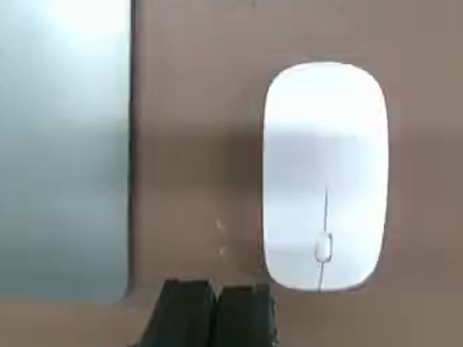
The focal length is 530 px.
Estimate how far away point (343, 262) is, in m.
0.26
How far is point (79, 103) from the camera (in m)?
0.25
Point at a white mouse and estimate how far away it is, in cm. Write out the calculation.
Location: (324, 175)
Edges: (325, 62), (325, 291)
Size in pixels = 291 − 62 = 229 px
True size ≈ 11.2 cm
Depth = focal length × true size / size in pixels = 530 × 11.2 / 229 = 25.9 cm
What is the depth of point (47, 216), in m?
0.25
